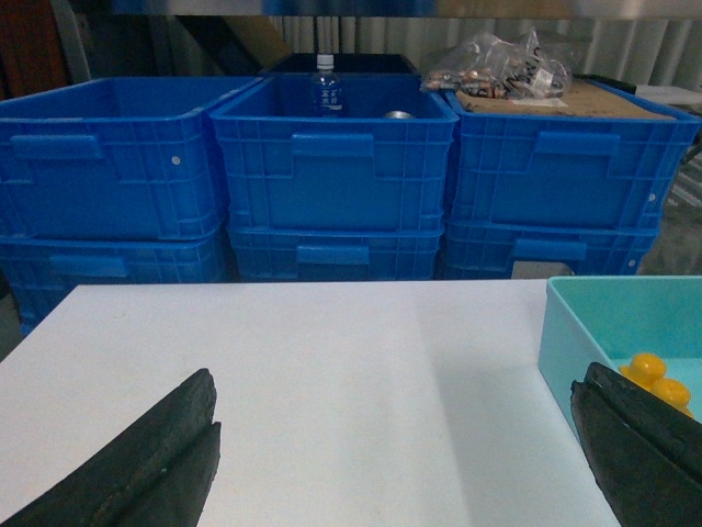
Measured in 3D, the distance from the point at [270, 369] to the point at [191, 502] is 38.1 centimeters.
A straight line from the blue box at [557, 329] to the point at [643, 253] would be 36.9 centimeters long.
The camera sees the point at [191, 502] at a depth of 9.1 centimeters.
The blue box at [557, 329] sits 40.6 centimeters from the camera.
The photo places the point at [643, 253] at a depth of 66.8 centimeters.
